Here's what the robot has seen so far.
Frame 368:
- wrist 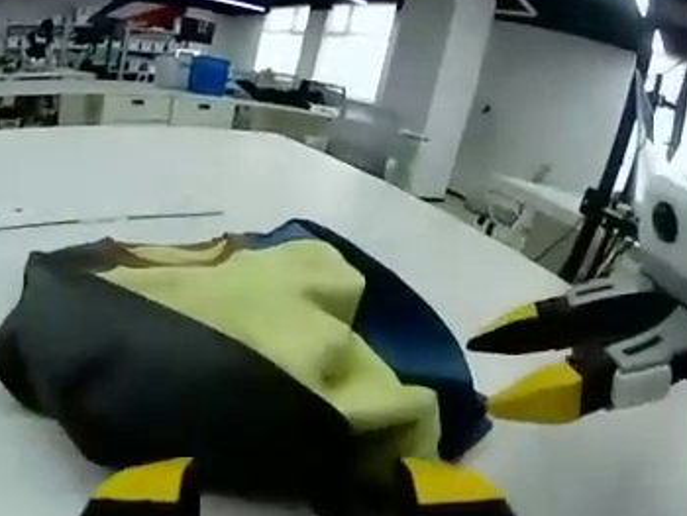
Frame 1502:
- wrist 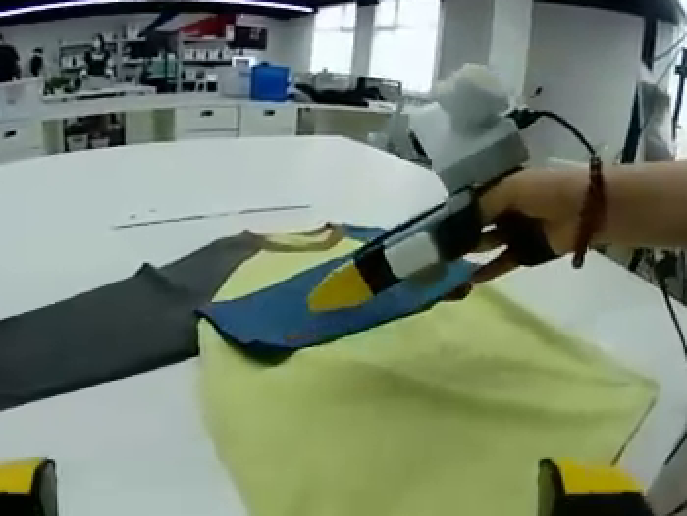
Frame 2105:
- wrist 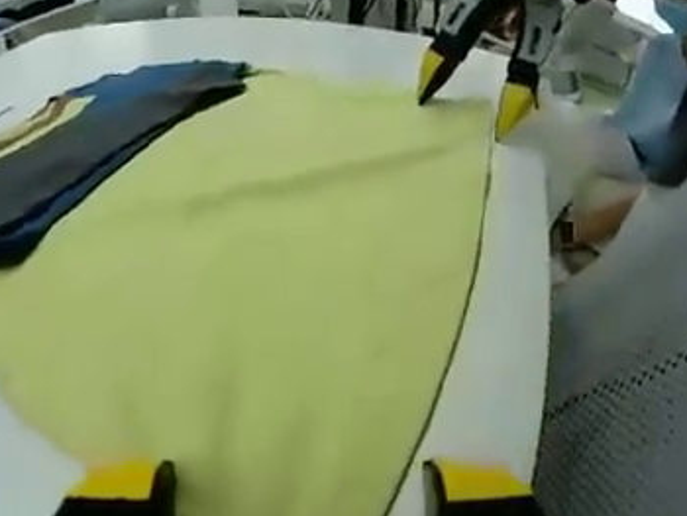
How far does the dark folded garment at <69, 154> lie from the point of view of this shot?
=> Approximately 0.25 meters
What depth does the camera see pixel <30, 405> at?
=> Approximately 0.11 meters
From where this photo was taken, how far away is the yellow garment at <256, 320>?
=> Approximately 0.16 meters
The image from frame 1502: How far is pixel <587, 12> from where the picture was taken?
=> Approximately 3.80 meters
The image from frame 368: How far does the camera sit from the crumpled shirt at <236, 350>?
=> Approximately 0.15 meters
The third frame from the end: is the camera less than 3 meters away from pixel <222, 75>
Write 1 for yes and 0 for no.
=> 1
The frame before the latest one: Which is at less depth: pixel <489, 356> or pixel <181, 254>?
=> Pixel <489, 356>
